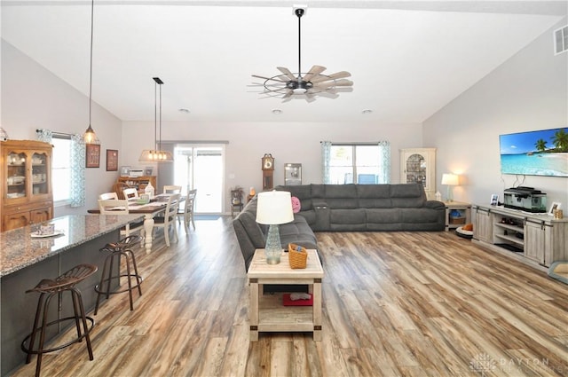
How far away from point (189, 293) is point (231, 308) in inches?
24.1

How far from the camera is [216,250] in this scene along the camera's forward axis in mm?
4684

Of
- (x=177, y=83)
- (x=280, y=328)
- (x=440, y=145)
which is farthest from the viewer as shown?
(x=440, y=145)

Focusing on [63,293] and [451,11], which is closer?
[63,293]

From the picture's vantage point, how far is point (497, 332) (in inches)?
91.5

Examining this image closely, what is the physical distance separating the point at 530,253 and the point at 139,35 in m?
6.24

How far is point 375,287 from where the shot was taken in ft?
10.5

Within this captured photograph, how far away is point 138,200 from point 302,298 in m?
3.76

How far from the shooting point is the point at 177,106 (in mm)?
6895

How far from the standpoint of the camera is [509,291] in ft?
10.1

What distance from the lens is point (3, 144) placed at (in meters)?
3.94

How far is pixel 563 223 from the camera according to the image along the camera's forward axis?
3682 millimetres

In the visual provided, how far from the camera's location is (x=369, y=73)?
5293mm

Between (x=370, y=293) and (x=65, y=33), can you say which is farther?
(x=65, y=33)

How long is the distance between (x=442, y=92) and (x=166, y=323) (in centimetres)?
654

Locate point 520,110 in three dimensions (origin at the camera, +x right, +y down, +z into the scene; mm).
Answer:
(3775, -1247, 4645)

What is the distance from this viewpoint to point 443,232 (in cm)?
586

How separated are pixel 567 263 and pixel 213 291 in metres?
4.19

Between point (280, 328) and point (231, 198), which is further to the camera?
point (231, 198)

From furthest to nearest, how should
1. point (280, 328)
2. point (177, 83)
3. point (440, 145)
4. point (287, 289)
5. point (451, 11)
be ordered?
point (440, 145) → point (177, 83) → point (451, 11) → point (287, 289) → point (280, 328)

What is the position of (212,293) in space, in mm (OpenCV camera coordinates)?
(-761, 1115, 3098)

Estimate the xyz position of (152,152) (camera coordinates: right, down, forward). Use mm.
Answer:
(-2336, -645, 5156)

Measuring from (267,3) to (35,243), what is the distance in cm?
319
